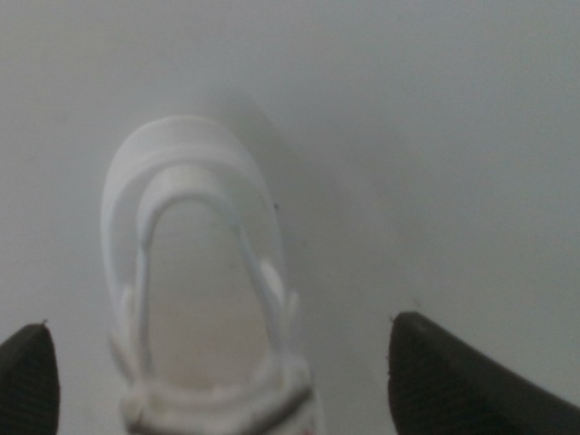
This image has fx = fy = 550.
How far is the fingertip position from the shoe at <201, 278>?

Around 3.9 centimeters to the shoe at <201, 278>.

